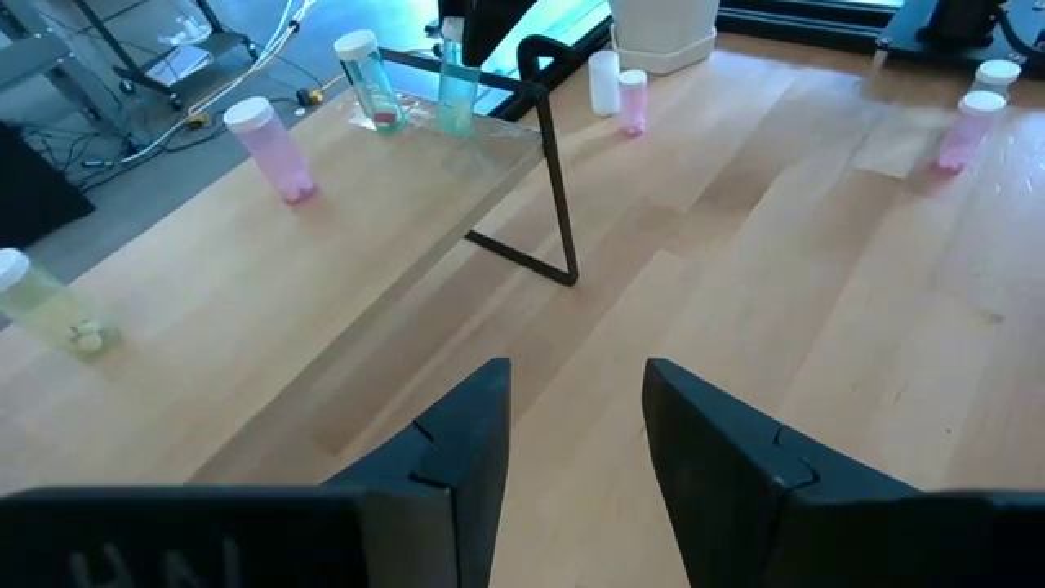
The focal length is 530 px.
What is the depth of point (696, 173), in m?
0.51
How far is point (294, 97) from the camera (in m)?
2.66
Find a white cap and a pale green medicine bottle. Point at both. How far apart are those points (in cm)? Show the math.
White cap: at (252, 111), depth ≈ 30.3 cm
Pale green medicine bottle: at (41, 304), depth ≈ 26.3 cm
Difference across the image ≈ 14.0 cm
Depth difference = 30.3 - 26.3 = 4.0 cm
Total distance = √(difference across the image² + depth difference²) = √(14.0² + 4.0²) = 14.6 cm
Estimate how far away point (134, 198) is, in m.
2.36
